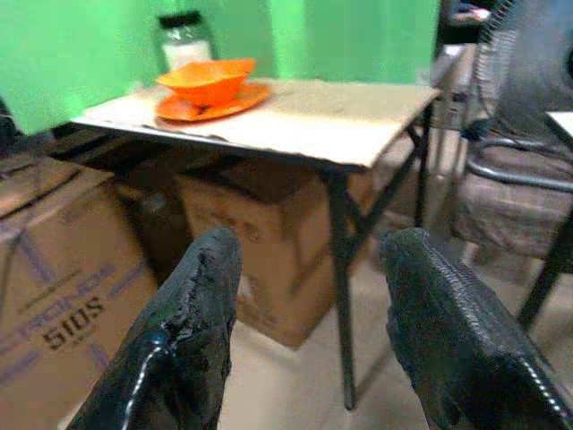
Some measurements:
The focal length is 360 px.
Okay, how far behind the surface at (352, 119) does the surface at (301, 408) sit? Answer in millimetres. No need to be exact. 296 mm
Give me the direct distance from the surface at (141, 79) to the surface at (340, 121). Answer in millimetres. No need to be exact. 543 mm
Camera distance of the surface at (340, 121)? Answer in millimetres. No need to be exact. 533 mm
the depth at the surface at (121, 191)? Answer in millimetres. No need to be exact. 953 mm
What's the z-distance of the surface at (141, 79) from the camera? Answer in millimetres. No need to be exact. 834 mm
From the surface at (121, 191), how far is the surface at (364, 26)? Answer in millimetres. No need to be exact. 710 mm
What is the distance between the camera and the surface at (232, 246)? Answer in millimetres. No need to be exact. 94 mm
